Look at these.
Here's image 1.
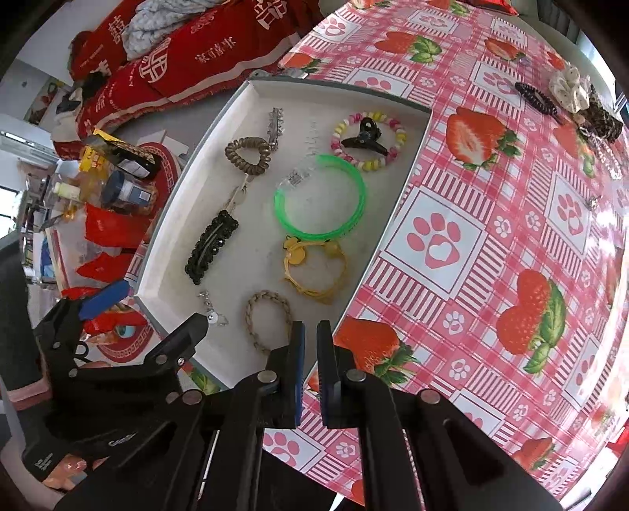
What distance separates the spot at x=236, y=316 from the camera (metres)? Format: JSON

{"result_m": 0.217}

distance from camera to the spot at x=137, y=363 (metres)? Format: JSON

{"result_m": 0.548}

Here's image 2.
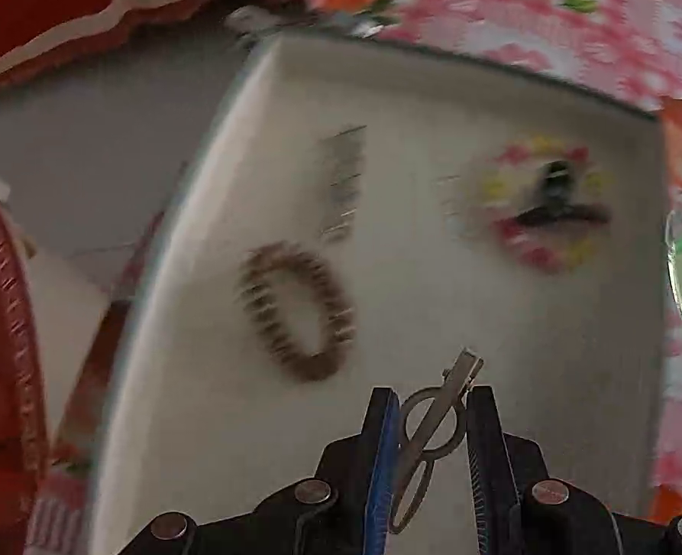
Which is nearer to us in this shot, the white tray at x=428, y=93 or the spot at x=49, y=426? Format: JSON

{"result": "white tray at x=428, y=93"}

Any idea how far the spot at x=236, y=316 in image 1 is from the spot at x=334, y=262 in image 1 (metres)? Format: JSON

{"result_m": 0.104}

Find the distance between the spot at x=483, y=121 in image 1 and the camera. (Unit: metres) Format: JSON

{"result_m": 0.165}

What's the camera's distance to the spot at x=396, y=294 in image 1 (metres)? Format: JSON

{"result_m": 0.182}

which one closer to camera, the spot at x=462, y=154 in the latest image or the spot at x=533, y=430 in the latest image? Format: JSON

{"result": "spot at x=533, y=430 in the latest image"}

